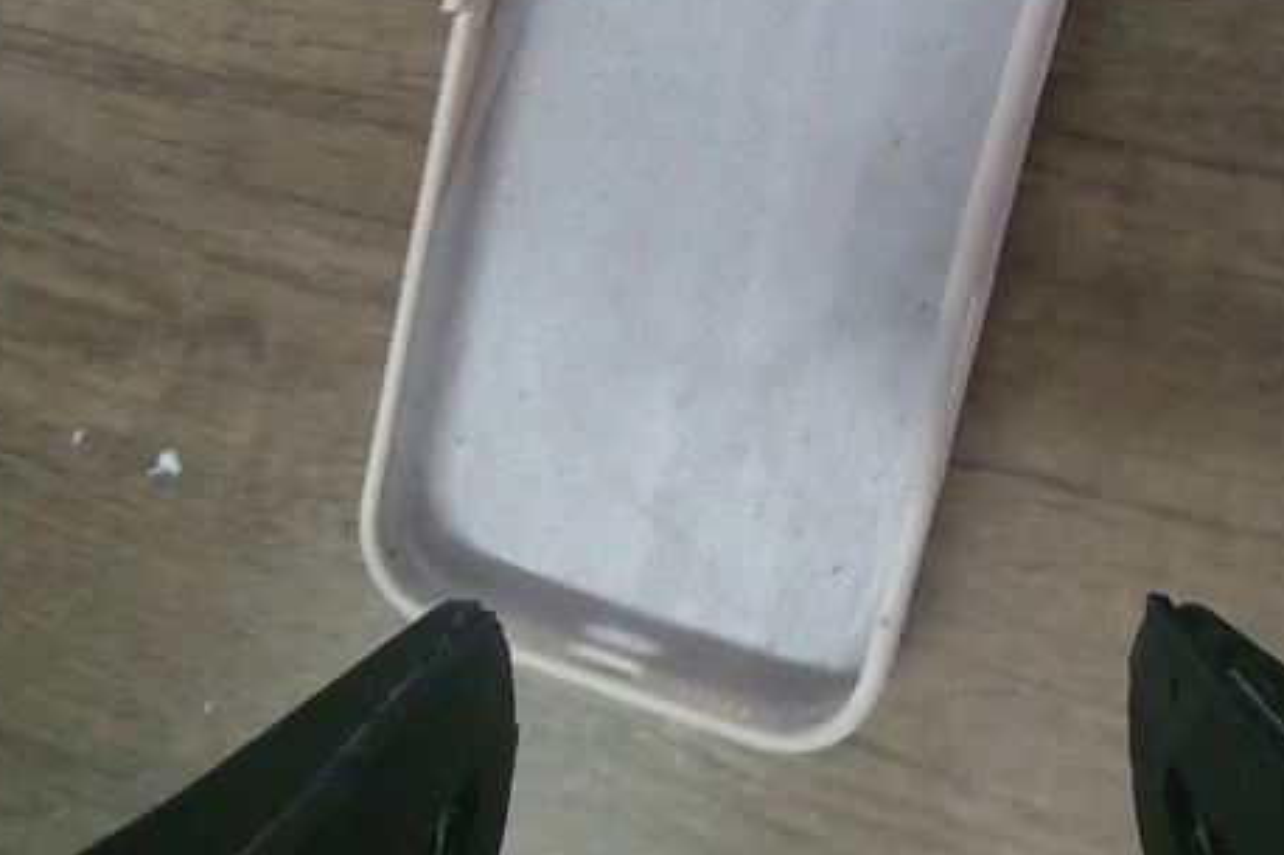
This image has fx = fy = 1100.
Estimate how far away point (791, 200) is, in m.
0.144
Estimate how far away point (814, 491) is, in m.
0.145
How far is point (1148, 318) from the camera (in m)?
0.137
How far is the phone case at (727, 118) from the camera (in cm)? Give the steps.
Actual size ≈ 7.6 cm
Endpoints: (451, 47), (1010, 191)
Size in the image = √((1010 − 451)² + (191 − 47)²) = 577 px
Distance = focal length × actual size ÷ size in the image = 1100 × 7.6 ÷ 577 = 14.5 cm
